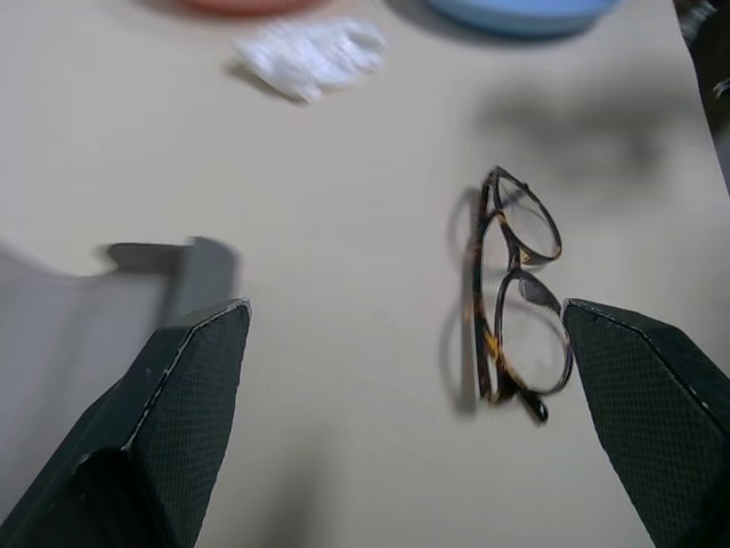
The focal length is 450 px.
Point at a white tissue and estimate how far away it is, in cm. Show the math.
Location: (305, 59)
Edges: (246, 66), (382, 55)
Span in pixels = sqrt((382 - 246)**2 + (66 - 55)**2) = 136 px
Actual span ~ 9.7 cm
Depth = focal length * actual span / span in pixels = 450 * 9.7 / 136 = 32.1 cm
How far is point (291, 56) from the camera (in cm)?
30.2
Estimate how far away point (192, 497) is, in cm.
6.9
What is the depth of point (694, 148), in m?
0.281
